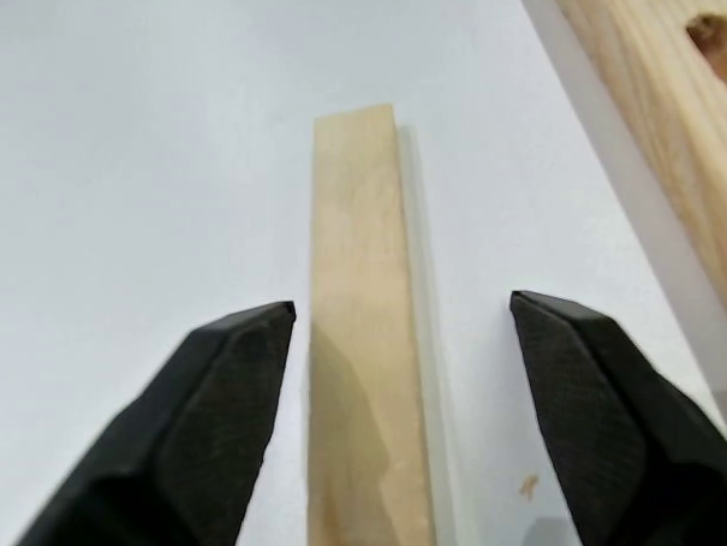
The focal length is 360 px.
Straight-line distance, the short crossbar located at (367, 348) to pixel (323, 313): 17 millimetres.
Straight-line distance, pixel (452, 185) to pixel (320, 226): 50 millimetres.
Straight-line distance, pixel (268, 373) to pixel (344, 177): 74 millimetres.
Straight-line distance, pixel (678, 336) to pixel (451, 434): 67 millimetres.
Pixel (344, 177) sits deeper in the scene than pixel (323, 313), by 27 millimetres.
